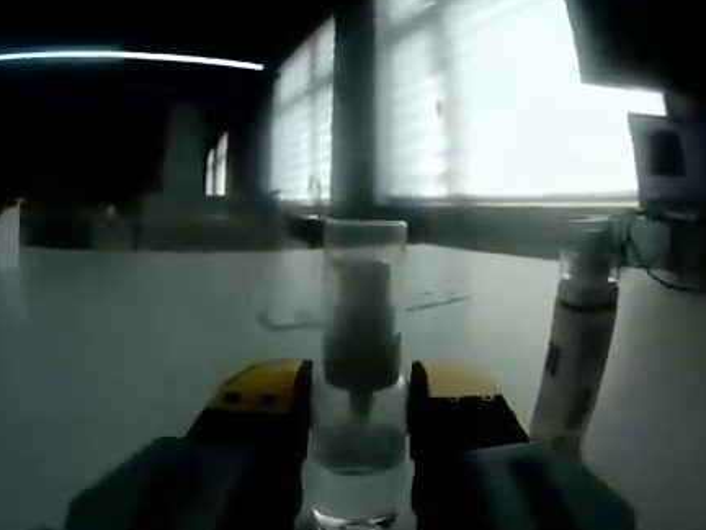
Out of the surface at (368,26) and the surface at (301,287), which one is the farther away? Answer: The surface at (368,26)
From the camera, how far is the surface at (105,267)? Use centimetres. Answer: 59.4 cm
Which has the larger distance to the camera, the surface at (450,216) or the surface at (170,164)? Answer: The surface at (170,164)
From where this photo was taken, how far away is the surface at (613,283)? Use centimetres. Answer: 12.5 cm
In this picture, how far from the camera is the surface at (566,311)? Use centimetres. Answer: 14.0 cm
